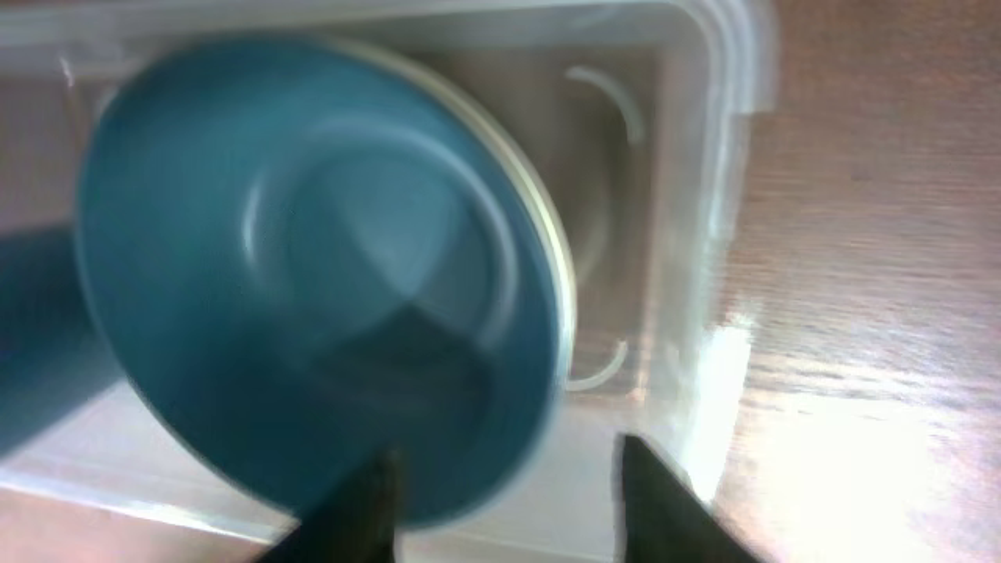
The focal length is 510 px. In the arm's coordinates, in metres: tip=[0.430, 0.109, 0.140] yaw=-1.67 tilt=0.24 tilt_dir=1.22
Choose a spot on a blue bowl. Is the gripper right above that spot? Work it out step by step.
Blue bowl: at (321, 255)
Where the gripper would land: (544, 324)
Gap right in the picture: about -0.105 m
Gap up in the picture: about -0.003 m
Picture right, in the arm's axes = (cos(yaw), sin(yaw)) = (cos(-1.67), sin(-1.67)) = (-0.099, -0.995)
Picture up, in the arm's axes = (-sin(yaw), cos(yaw)) = (0.995, -0.099)
Move = gap right * picture right + gap up * picture up = -0.105 * (-0.099, -0.995) + (-0.003) * (0.995, -0.099) = (0.007, 0.105) m
Target = tip + move = (0.430, 0.109) + (0.007, 0.105) = (0.437, 0.214) m
Distance to move = sqrt(0.007^2 + 0.105^2) = 0.105 m
Lined up (within 0.02 m)? 0.105 >= 0.02, so no
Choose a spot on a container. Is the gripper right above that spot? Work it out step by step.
Container: at (623, 85)
Where the gripper would land: (544, 324)
Gap right in the picture: about 0.016 m
Gap up in the picture: about 0.067 m
Picture right, in the arm's axes = (cos(yaw), sin(yaw)) = (cos(-1.67), sin(-1.67)) = (-0.099, -0.995)
Picture up, in the arm's axes = (-sin(yaw), cos(yaw)) = (0.995, -0.099)
Move = gap right * picture right + gap up * picture up = 0.016 * (-0.099, -0.995) + 0.067 * (0.995, -0.099) = (0.065, -0.023) m
Target = tip + move = (0.430, 0.109) + (0.065, -0.023) = (0.495, 0.086) m
Distance to move = sqrt(0.065^2 + (-0.023)^2) = 0.069 m
Lined up (within 0.02 m)? 0.069 >= 0.02, so no
